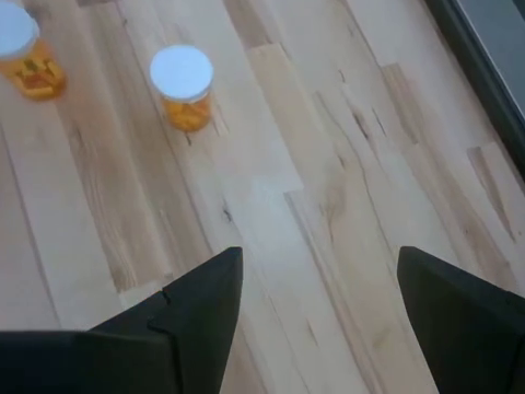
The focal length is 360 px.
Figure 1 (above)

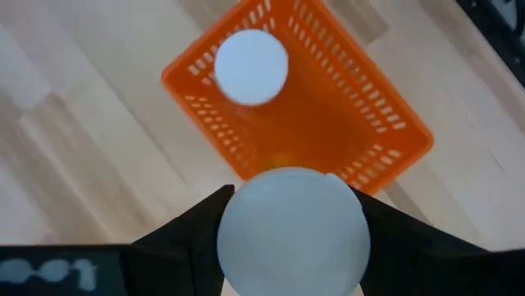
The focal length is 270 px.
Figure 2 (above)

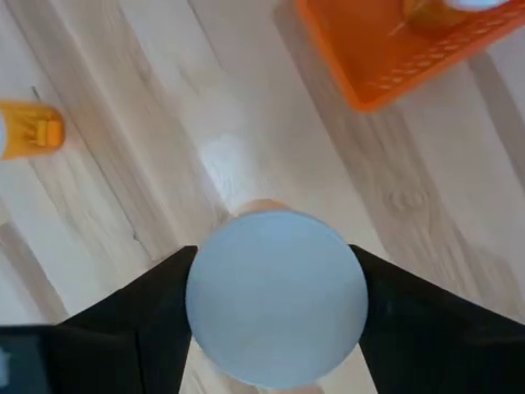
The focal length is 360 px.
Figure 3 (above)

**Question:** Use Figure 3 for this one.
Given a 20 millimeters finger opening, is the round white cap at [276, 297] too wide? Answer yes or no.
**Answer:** yes

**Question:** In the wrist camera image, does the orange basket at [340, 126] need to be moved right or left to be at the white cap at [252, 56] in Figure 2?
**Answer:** left

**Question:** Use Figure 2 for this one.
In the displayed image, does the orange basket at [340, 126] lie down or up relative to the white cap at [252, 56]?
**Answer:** down

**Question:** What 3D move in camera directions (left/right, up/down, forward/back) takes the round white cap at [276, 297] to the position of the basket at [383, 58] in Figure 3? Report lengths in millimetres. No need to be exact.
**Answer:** right 80 millimeters; up 111 millimeters; forward 132 millimeters

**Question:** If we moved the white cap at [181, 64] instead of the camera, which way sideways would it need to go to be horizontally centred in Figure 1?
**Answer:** right

